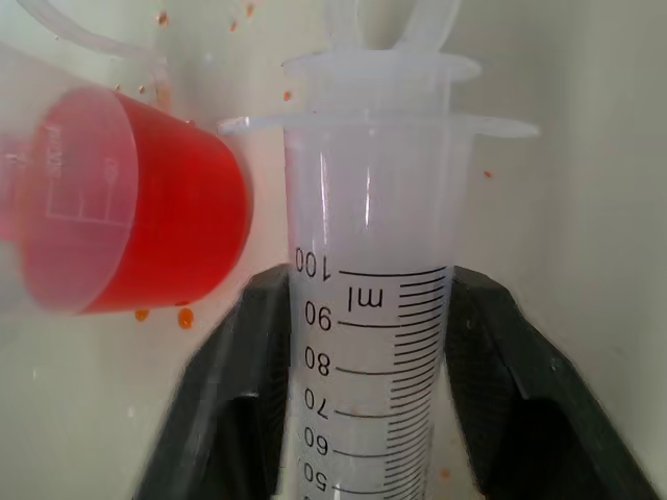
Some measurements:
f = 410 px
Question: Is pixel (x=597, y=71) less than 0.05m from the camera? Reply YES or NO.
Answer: NO

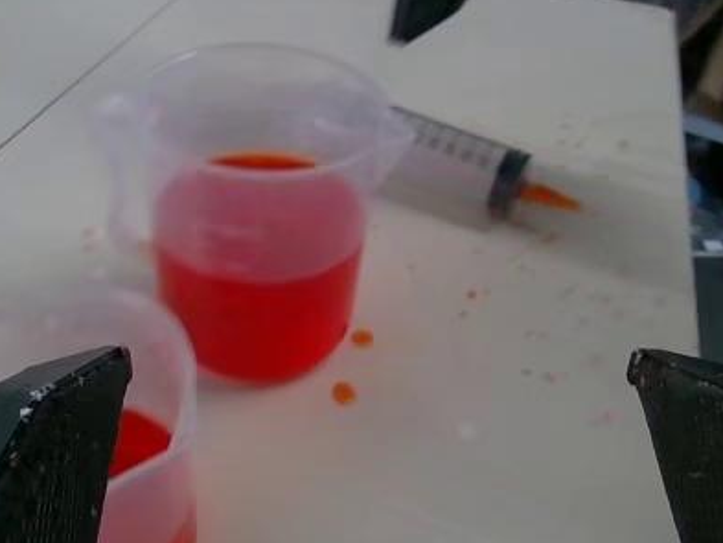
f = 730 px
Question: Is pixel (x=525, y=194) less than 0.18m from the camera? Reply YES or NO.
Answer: NO

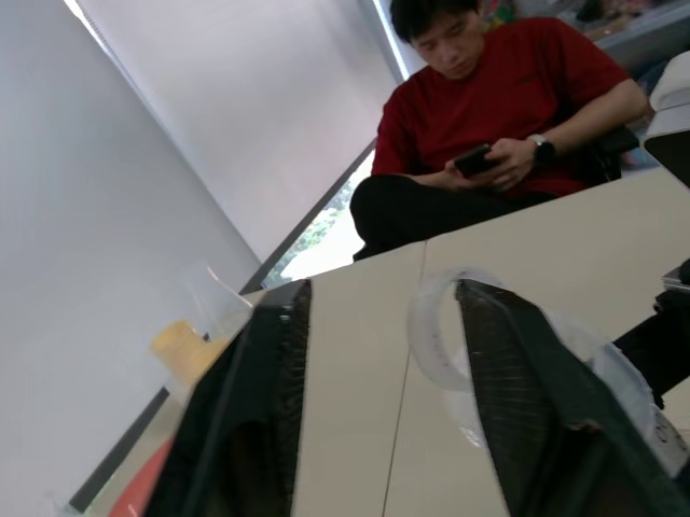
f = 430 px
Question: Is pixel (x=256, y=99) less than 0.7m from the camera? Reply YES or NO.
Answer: NO

